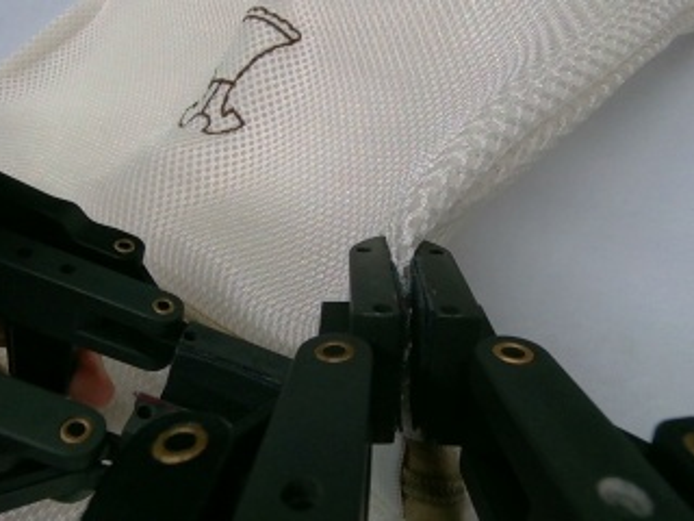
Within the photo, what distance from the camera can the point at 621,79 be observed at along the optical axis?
160 mm

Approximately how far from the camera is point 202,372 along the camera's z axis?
0.09 meters

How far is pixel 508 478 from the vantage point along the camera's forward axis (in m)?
0.06

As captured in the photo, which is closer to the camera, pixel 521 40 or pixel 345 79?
pixel 521 40

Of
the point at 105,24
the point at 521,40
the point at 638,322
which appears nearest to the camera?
the point at 638,322

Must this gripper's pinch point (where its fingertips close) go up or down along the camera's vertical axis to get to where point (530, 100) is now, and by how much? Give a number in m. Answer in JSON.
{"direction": "up", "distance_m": 0.057}

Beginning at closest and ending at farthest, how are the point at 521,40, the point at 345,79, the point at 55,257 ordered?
the point at 55,257
the point at 521,40
the point at 345,79

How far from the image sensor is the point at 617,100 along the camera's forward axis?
0.20 m

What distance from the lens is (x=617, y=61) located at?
15.5 cm

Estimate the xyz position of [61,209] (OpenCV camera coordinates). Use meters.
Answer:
(-0.062, -0.011, 0.104)

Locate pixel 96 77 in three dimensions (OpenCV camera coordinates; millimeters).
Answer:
(-152, -112, 288)

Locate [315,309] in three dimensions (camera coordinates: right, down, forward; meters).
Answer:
(-0.011, 0.017, 0.166)

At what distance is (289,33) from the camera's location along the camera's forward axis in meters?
0.23

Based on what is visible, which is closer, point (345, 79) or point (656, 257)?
point (656, 257)

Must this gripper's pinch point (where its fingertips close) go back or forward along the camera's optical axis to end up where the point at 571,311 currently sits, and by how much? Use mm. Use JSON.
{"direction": "forward", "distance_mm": 39}

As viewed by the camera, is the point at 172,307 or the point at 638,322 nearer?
the point at 172,307

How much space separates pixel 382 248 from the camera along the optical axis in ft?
0.38

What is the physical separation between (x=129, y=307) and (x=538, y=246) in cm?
13.4

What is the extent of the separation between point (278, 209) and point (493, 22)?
4.62 inches

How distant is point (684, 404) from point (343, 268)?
4.44 inches

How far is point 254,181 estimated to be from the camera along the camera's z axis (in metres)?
0.20

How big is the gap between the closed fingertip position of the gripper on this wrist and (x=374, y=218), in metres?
0.08

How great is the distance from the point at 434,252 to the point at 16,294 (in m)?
0.09

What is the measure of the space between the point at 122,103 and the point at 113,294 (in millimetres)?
215

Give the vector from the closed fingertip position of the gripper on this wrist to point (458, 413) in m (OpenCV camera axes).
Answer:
(0.008, 0.020, -0.032)

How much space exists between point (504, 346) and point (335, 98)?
16.7 centimetres

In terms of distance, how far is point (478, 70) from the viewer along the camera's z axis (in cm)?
19.1
